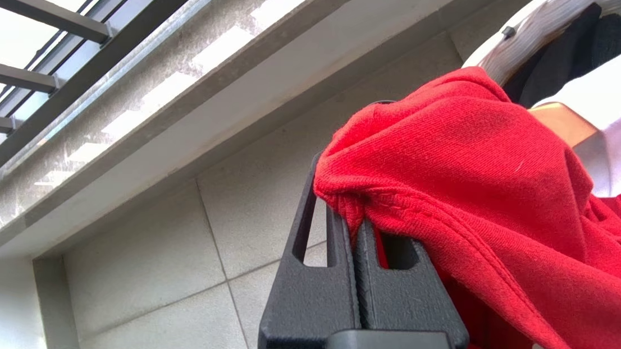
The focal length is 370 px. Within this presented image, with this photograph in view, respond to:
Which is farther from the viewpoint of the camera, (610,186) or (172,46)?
(172,46)

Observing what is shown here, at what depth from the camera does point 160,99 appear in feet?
1.615

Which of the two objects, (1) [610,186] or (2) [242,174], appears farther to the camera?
(2) [242,174]

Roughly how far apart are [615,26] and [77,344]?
132.9 centimetres

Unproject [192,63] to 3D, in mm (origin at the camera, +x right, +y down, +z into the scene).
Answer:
(-152, -143, 465)

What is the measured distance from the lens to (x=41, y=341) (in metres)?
0.975

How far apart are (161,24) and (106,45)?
74 millimetres

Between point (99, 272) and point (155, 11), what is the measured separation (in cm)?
81.5

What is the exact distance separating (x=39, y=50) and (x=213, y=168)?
0.376 meters

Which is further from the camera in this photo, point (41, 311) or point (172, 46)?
point (41, 311)

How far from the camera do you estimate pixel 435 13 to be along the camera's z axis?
1.663 feet

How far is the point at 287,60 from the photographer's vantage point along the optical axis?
19.14 inches

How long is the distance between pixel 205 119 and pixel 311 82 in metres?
0.176

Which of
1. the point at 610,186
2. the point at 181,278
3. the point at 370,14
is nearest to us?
the point at 610,186

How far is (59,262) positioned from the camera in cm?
106.7

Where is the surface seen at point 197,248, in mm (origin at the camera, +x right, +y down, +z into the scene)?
(-258, 169, 829)

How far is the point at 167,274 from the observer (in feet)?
2.863

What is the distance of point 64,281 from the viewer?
3.470 ft

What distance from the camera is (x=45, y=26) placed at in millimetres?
471

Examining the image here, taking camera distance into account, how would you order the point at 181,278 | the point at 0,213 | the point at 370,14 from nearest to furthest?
the point at 370,14 < the point at 0,213 < the point at 181,278

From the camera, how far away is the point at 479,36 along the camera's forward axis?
1.873 feet

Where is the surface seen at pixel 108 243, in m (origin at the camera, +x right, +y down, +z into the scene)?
(-0.538, 0.184, 0.965)

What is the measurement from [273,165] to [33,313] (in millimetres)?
816
